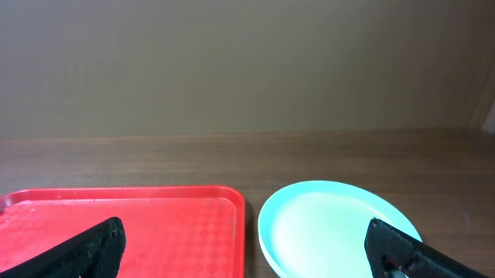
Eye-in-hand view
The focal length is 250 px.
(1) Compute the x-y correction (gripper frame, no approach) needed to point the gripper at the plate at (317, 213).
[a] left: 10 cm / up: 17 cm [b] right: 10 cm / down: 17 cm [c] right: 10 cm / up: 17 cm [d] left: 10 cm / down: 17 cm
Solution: b
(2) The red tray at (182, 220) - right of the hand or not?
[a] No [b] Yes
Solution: a
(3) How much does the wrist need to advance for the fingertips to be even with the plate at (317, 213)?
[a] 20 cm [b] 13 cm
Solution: a
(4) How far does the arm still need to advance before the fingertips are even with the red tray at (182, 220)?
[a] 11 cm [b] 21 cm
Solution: b
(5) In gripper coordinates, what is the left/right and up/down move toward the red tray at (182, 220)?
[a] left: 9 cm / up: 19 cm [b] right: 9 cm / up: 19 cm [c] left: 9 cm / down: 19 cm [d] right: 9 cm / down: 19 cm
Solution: c
